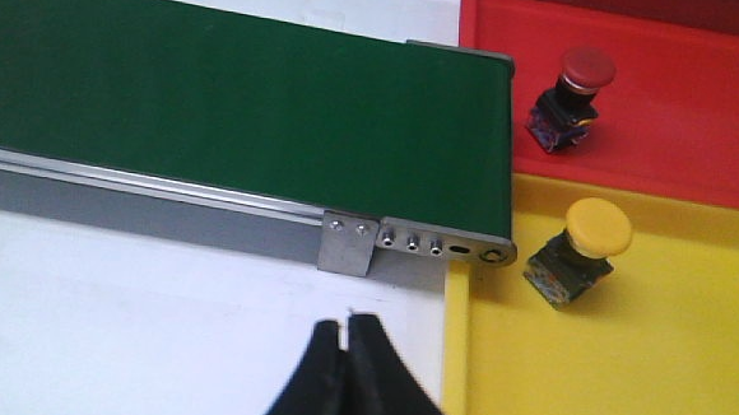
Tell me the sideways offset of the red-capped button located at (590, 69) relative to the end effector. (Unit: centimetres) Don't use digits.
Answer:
right by seventeen centimetres
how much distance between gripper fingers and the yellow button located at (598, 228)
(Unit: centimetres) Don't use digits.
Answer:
twenty-eight centimetres
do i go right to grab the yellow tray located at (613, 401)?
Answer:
yes
